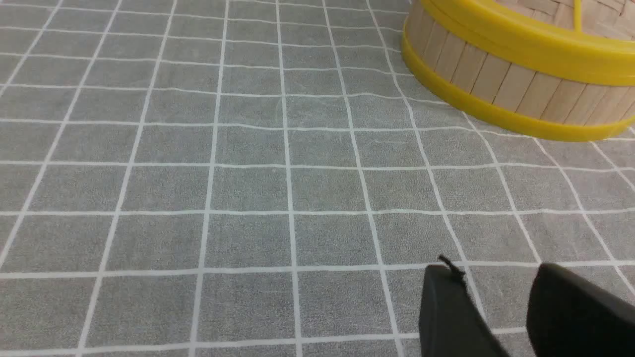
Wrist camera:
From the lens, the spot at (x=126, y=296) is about 8 inches away.
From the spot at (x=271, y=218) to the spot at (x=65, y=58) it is 9 inches.
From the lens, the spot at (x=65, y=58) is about 13 inches away.
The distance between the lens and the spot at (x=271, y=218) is 10 inches.
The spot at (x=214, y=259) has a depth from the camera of 9 inches.
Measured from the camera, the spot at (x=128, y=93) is 13 inches away.
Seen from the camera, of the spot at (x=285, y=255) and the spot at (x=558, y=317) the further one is the spot at (x=285, y=255).
